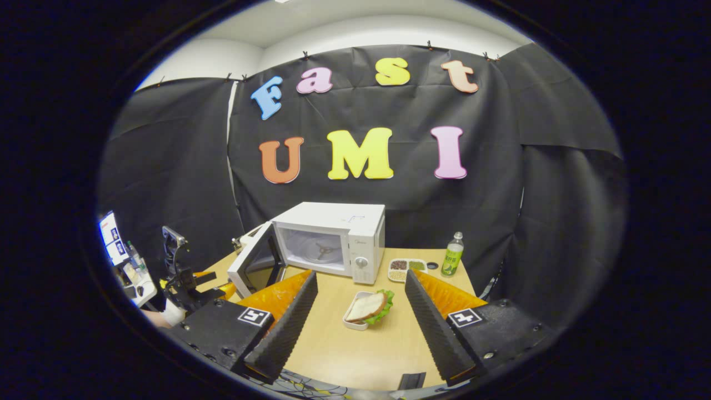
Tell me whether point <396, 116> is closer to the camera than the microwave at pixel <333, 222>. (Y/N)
N.
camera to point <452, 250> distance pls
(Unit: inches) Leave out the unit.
22.4
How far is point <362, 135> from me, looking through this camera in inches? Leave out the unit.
36.4
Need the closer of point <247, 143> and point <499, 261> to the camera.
point <499, 261>
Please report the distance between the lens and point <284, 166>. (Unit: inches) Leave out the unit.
41.0
